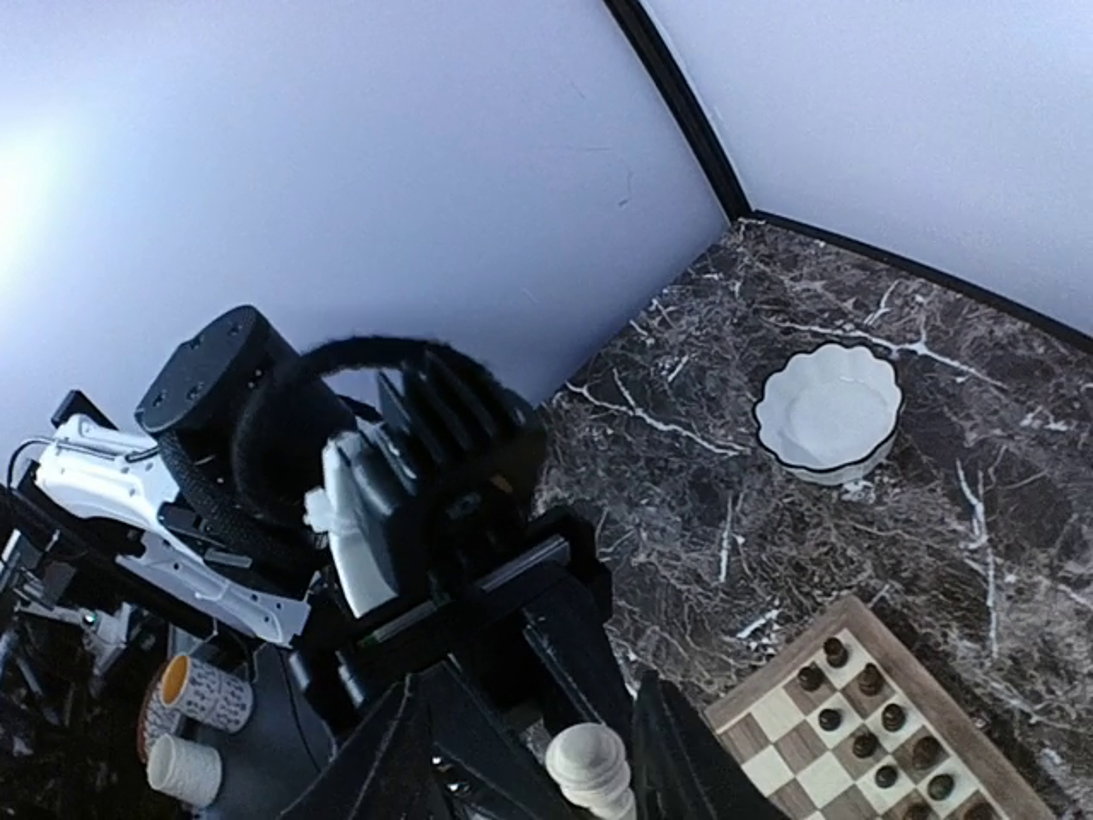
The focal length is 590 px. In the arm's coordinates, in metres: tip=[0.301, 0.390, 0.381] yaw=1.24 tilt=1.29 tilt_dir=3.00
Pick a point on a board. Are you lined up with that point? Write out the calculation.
Board: at (803, 764)
Spot straight below the gripper: (607, 739)
Gap right in the picture ≈ -0.001 m
Gap up in the picture ≈ 0.029 m (as if seen from straight overhead; perspective puts the point's pixel below the landing spot)
Picture right, in the arm's axes = (cos(yaw), sin(yaw)) = (cos(1.24), sin(1.24)) = (0.325, 0.946)
Picture up, in the arm's axes = (-sin(yaw), cos(yaw)) = (-0.946, 0.325)
Move = gap right × picture right + gap up × picture up = -0.001 × (0.325, 0.946) + 0.029 × (-0.946, 0.325) = (-0.028, 0.008) m
Target = tip + move = (0.301, 0.390) + (-0.028, 0.008) = (0.273, 0.398) m
Distance to move = √((-0.028)² + 0.008²) = 0.029 m
Lined up (within 0.02 m)? 0.029 ≥ 0.02, so no
